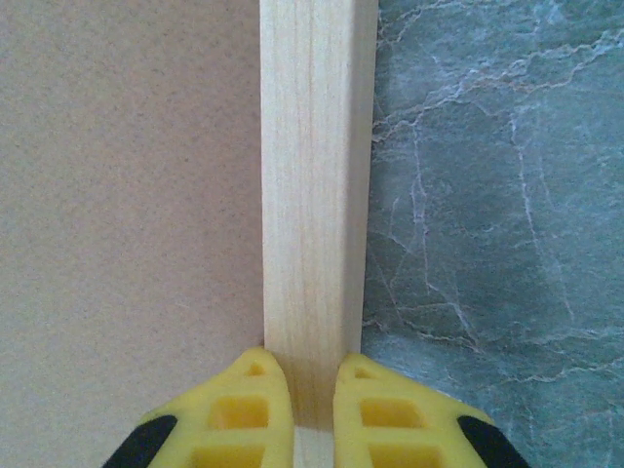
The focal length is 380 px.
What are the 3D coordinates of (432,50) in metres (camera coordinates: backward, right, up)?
(-0.086, 0.027, 0.041)

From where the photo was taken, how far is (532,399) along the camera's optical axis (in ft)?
0.319

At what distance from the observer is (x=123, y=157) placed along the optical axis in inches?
4.76

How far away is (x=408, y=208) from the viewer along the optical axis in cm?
9.6

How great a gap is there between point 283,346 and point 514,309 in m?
0.057

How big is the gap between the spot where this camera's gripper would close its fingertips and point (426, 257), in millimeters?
40

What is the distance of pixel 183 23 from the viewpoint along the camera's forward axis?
104mm

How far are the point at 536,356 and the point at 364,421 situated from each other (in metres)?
0.053

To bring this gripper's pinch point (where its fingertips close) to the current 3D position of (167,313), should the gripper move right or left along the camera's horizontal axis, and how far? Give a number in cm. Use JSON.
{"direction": "left", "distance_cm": 5.1}

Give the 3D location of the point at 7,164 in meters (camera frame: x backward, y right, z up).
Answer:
(-0.138, -0.113, 0.024)

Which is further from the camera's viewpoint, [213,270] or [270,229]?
[213,270]

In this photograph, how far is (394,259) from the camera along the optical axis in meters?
0.100

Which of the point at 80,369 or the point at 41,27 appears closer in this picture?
the point at 41,27

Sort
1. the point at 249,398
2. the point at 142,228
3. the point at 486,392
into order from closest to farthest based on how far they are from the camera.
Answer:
the point at 249,398, the point at 486,392, the point at 142,228

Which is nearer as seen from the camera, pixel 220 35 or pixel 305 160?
pixel 305 160

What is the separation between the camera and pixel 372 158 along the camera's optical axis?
0.315 ft

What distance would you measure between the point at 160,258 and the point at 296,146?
0.232 feet

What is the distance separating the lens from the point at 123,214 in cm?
12.6

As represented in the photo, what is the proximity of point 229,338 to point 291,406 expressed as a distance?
0.062 meters

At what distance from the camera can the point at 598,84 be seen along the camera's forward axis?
3.07 inches

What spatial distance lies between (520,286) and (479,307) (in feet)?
0.036

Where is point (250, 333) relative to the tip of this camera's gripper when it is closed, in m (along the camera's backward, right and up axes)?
(-0.027, -0.021, 0.003)

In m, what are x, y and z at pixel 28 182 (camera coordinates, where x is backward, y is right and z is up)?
(-0.137, -0.104, 0.017)

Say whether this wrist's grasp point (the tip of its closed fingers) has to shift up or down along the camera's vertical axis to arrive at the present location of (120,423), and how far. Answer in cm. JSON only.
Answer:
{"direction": "down", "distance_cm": 4.2}

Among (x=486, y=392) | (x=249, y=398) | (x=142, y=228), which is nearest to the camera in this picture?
(x=249, y=398)

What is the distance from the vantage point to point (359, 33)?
0.251 feet

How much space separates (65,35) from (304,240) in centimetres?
10.3
